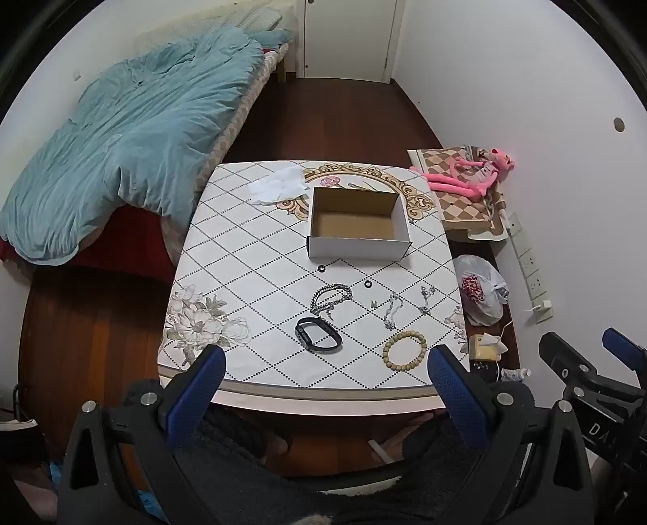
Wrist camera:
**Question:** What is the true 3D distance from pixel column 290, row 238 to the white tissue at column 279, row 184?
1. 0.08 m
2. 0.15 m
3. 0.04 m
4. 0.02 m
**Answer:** 2

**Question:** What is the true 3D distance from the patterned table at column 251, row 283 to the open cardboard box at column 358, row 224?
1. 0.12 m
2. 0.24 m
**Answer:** 2

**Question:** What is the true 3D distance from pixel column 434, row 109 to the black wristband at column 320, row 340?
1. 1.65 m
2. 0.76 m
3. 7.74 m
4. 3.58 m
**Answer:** 1

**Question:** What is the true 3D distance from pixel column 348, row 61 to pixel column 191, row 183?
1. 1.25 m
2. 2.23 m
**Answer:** 2

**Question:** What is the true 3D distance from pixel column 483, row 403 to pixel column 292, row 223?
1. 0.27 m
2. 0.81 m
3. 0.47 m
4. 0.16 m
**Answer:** 3

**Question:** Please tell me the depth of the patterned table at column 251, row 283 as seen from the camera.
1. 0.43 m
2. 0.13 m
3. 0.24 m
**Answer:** 1

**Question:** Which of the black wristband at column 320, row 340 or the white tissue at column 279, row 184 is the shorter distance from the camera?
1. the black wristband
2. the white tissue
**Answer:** 1

